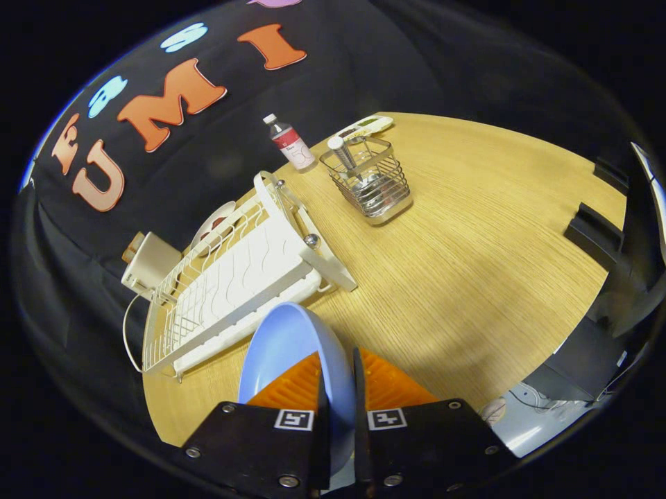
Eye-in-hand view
<question>Depth estimate for the rack @ [236, 277], please.
A: 239 mm B: 389 mm</question>
<answer>B: 389 mm</answer>
<question>Okay, the counter @ [479, 263] versus the surface at [243, 172]: which one's closer to the camera?
A: the counter @ [479, 263] B: the surface at [243, 172]</question>
<answer>A: the counter @ [479, 263]</answer>
<question>Which of the surface at [492, 312] and the surface at [374, 94] is at the greater distance from the camera?
A: the surface at [374, 94] B: the surface at [492, 312]</question>
<answer>A: the surface at [374, 94]</answer>
<question>Where along the depth axis is the surface at [413, 112], counting from the camera?
A: 477 mm B: 952 mm C: 674 mm D: 1345 mm</question>
<answer>C: 674 mm</answer>
<question>Check which of the surface at [261, 154] and the surface at [311, 382] is farther from the camera.
A: the surface at [261, 154] B: the surface at [311, 382]</question>
<answer>A: the surface at [261, 154]</answer>
<question>Measure how far the rack @ [236, 277] and the counter @ [479, 263] are from each other.
A: 384 mm B: 639 mm</question>
<answer>A: 384 mm</answer>
